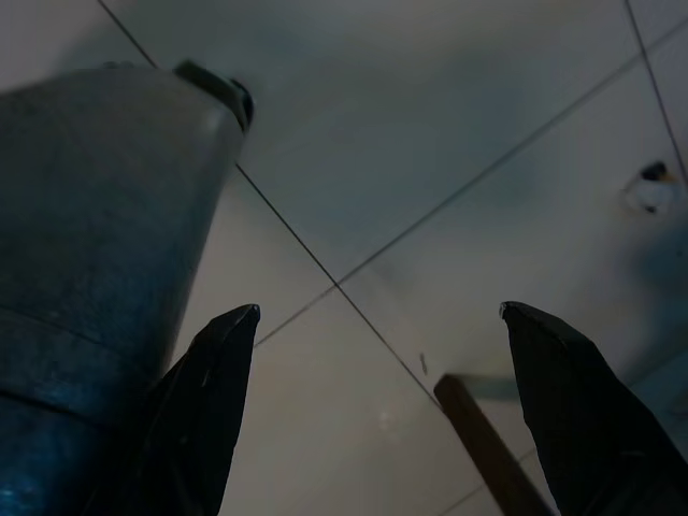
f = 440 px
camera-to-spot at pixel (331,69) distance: 53.3 cm.
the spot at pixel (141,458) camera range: 6.3 cm.
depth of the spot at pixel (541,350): 9.3 cm.
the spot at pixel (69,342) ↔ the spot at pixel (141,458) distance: 3.1 cm.
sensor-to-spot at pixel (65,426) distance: 7.1 cm.
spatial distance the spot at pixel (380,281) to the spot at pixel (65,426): 61.3 cm.
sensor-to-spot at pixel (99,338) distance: 8.5 cm.
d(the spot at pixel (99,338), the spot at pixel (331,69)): 51.1 cm.
